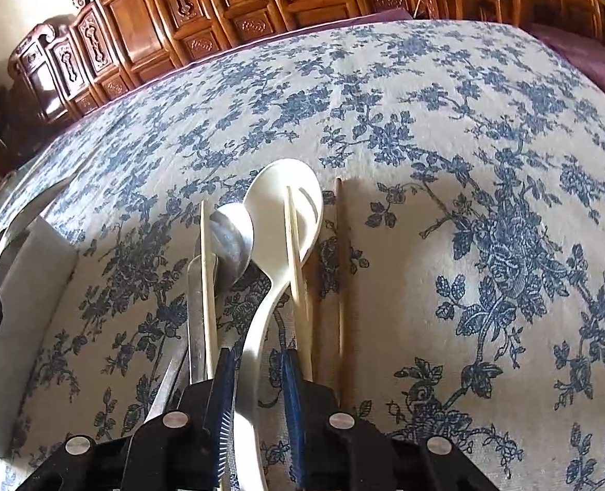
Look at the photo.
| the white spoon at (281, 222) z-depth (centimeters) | 16.5 |
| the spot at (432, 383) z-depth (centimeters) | 10.8 |
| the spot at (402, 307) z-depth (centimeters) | 13.1 |
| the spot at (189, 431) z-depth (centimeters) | 6.5 |
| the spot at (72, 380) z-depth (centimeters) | 14.9 |
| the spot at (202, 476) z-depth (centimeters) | 5.6 |
